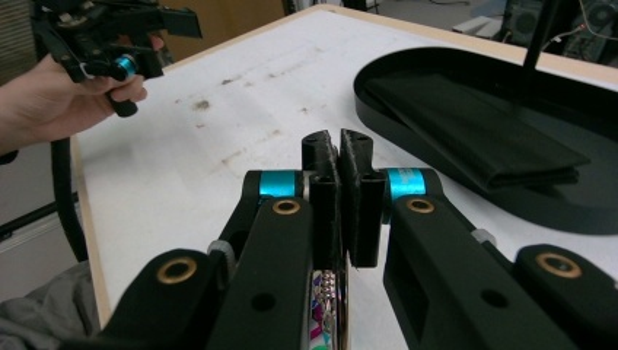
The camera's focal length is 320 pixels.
pixel (145, 174) depth estimate: 35.6 cm
sensor-to-pixel (537, 72) distance: 31.3 cm
viewer distance to pixel (359, 199): 8.3 cm
est. distance pixel (442, 238) to pixel (145, 174): 36.1 cm
pixel (420, 66) range from camera: 40.9 cm
pixel (442, 238) depth (from camera): 6.4 cm
pixel (110, 184) depth estimate: 35.2 cm
depth to pixel (273, 37): 60.3 cm
